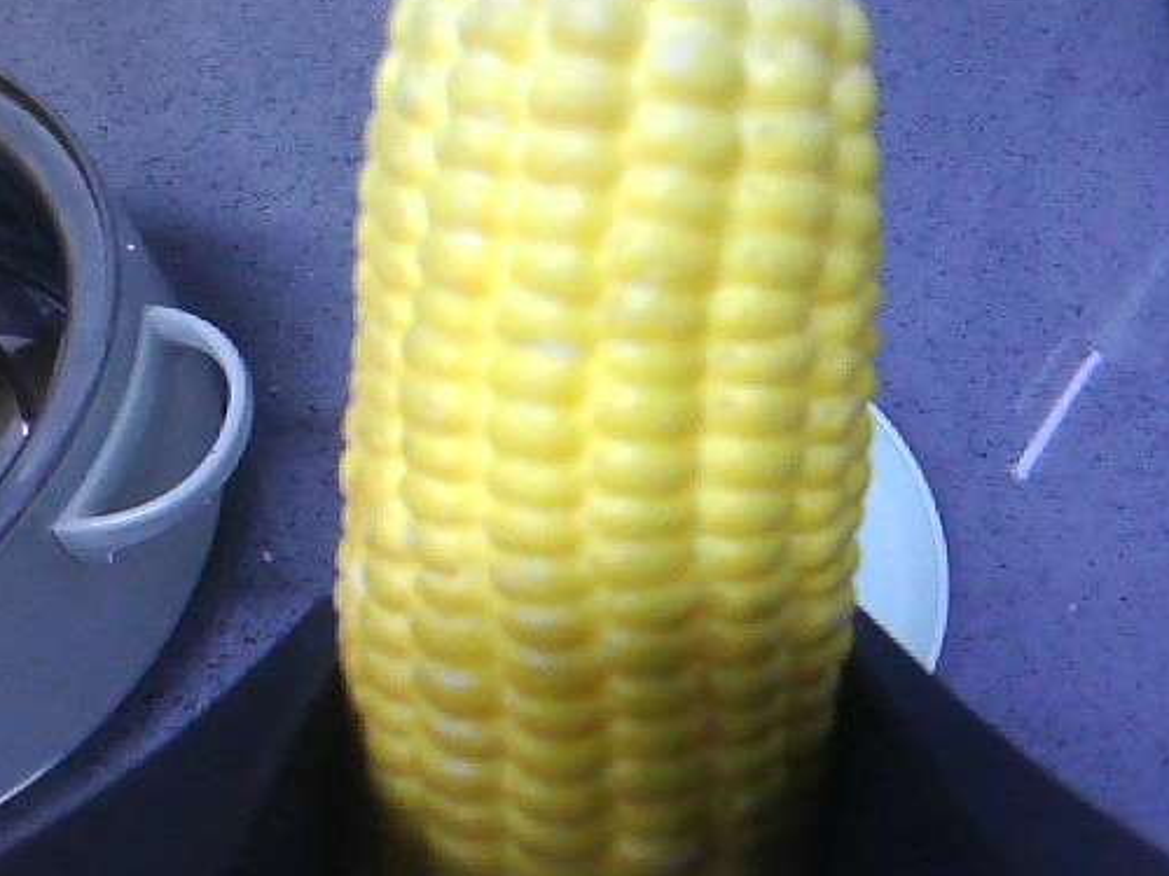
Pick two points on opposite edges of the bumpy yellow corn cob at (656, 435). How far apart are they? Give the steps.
Actual size ≈ 4.2 cm
Edge pixels: (347, 419), (865, 447)
Apparent size = sqrt((865 - 347)^2 + (447 - 419)^2) = 519 px
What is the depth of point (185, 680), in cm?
39.9
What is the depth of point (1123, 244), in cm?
49.9
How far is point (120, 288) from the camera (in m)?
0.333
